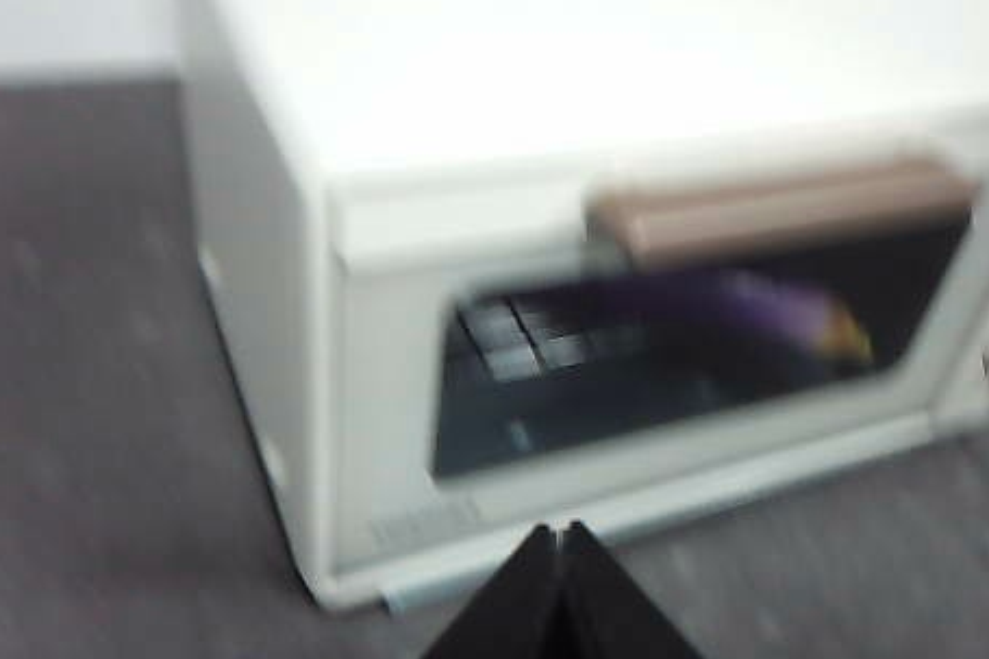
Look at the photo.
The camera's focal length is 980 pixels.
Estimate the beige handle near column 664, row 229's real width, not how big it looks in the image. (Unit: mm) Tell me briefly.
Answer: Maybe 21 millimeters.
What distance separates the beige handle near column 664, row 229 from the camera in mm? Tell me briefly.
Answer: 280 millimeters from the camera.
